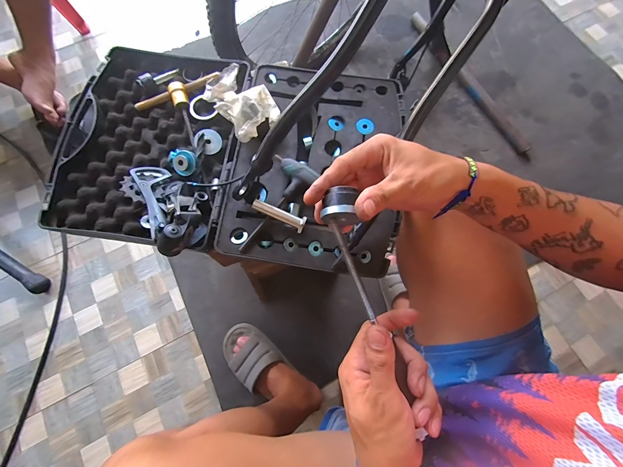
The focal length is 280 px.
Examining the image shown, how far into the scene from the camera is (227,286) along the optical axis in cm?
81.1

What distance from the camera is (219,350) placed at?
76.6 cm

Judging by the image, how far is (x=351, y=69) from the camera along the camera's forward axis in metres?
1.075

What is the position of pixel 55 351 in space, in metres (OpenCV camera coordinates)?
(-0.726, 0.335, 0.785)

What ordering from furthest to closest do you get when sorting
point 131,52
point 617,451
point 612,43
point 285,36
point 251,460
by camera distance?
1. point 612,43
2. point 285,36
3. point 131,52
4. point 251,460
5. point 617,451

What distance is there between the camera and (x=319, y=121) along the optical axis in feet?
1.471

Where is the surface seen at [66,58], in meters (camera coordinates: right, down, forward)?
(-0.931, -0.665, 1.062)

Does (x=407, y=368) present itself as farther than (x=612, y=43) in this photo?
No

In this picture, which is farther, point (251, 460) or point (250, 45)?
point (250, 45)

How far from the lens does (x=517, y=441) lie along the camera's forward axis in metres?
0.260

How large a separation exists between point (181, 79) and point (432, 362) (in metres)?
0.638

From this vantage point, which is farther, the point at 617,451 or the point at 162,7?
the point at 162,7

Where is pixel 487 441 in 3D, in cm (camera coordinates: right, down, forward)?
(18.0, 21.3, 28.3)

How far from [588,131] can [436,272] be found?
1.051 m

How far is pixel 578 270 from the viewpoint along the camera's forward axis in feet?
1.005

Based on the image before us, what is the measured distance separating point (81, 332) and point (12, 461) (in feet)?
1.070

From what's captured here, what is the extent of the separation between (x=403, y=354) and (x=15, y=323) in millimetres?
1091

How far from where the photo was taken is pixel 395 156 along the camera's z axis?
261mm

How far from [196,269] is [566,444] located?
2.639 ft

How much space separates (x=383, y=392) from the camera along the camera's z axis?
0.231 meters

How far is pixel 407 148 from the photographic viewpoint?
0.262 metres

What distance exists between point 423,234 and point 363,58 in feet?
3.134

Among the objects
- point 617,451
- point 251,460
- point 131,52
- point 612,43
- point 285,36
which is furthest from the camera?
point 612,43
